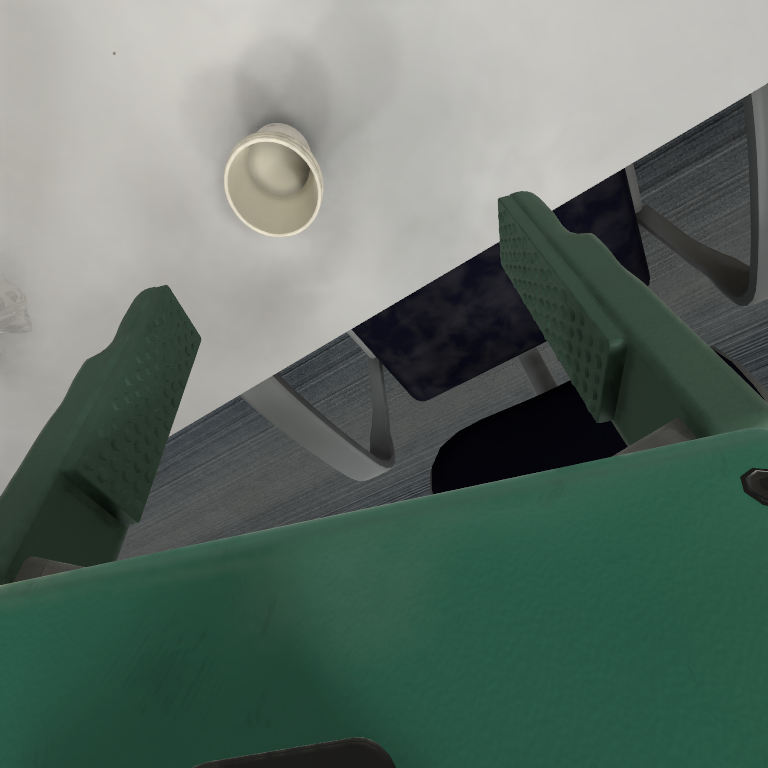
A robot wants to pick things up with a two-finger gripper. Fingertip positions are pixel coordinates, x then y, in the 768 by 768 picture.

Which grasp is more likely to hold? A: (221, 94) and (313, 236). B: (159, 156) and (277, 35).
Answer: A

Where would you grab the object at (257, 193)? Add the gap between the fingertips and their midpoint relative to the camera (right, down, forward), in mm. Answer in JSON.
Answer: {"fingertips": [[211, 148], [339, 191]], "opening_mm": 73, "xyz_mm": [-61, -122, 258]}

